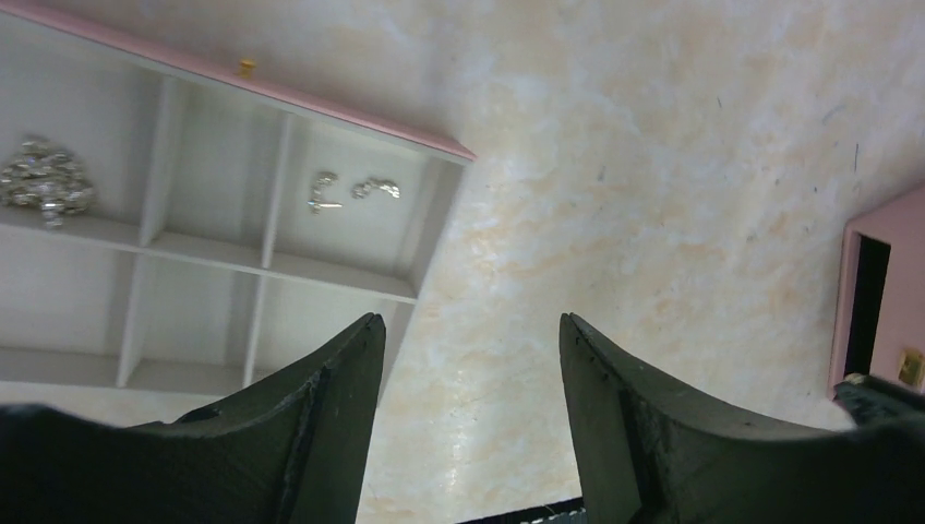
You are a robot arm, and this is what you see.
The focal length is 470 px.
L/R of the jewelry @ (43, 182) w.r.t. gripper	left
forward gap from the fingertips along the tool axis to the jewelry @ (43, 182)	7.1 centimeters
